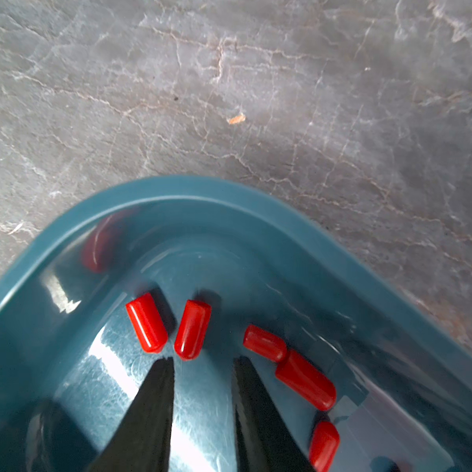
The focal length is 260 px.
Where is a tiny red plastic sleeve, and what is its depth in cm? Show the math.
Location: (298, 372)
Edge pixels: (299, 393), (317, 369)
Apparent size = √((317 − 299)² + (393 − 369)²) = 30 px
True size ≈ 1.2 cm
Distance = focal length × true size ÷ apparent size = 260 × 1.2 ÷ 30 = 10.4 cm
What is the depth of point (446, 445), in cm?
10.9
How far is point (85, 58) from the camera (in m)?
0.14
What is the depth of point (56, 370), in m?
0.12
